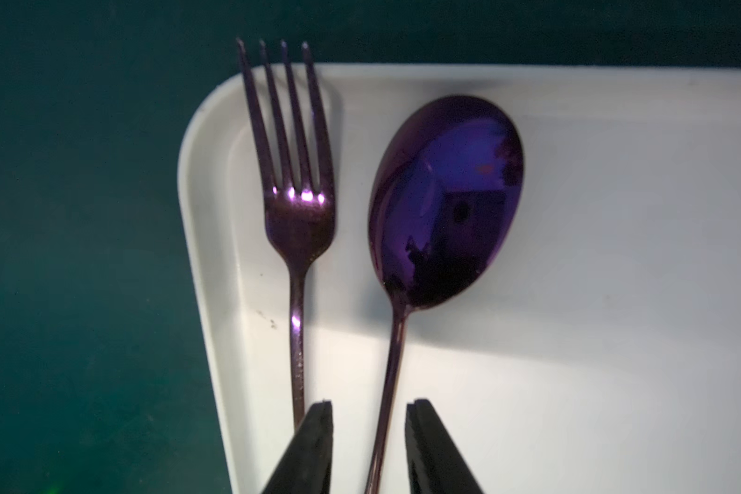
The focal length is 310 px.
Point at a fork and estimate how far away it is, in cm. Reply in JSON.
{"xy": [299, 207], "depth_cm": 10.0}
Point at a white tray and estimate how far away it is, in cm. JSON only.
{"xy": [610, 372], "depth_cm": 11.0}
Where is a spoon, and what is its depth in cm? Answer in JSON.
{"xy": [448, 177], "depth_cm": 8.0}
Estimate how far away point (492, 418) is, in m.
0.123
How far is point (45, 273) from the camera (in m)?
0.132
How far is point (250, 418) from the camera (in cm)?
14.0
